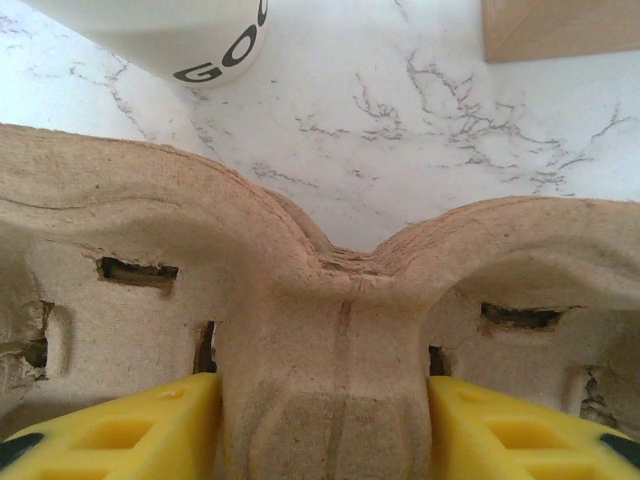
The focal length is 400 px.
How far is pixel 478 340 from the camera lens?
9.4 cm

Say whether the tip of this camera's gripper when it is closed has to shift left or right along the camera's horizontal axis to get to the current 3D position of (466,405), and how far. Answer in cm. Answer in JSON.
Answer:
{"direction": "right", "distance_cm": 2.8}

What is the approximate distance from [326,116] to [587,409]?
143 mm

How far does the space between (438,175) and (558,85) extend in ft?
0.213

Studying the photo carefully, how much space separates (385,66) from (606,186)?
4.39 inches

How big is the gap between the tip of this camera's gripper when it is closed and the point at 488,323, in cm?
4.3

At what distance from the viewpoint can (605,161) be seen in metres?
0.173

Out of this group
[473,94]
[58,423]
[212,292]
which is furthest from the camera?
[473,94]

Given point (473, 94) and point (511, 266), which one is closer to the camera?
point (511, 266)

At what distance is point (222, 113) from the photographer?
18.1cm

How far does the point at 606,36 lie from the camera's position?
0.152m

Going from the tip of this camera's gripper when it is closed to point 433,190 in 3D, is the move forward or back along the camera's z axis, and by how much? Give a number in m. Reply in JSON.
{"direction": "forward", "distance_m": 0.084}

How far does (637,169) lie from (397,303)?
165mm

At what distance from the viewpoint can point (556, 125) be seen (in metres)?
0.173

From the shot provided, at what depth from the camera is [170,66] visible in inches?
5.72

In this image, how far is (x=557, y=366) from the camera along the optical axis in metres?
0.097

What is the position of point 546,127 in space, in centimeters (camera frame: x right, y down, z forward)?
(10.0, -5.1, 17.3)

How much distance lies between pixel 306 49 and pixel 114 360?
0.491 feet

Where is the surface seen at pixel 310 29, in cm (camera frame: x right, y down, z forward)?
(-0.4, -9.7, 17.7)

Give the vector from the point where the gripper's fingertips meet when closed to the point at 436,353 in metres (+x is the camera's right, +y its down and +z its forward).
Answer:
(0.028, -0.009, 0.002)

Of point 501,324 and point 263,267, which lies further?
point 501,324

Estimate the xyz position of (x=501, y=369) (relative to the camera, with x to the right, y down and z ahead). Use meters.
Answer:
(0.044, 0.031, 0.095)

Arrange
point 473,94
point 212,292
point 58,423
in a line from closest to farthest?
point 58,423, point 212,292, point 473,94

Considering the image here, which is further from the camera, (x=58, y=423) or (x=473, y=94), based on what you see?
(x=473, y=94)

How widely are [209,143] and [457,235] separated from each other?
14.1cm

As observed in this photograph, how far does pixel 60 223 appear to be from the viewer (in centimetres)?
7.5

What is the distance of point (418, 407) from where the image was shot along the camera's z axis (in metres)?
0.073
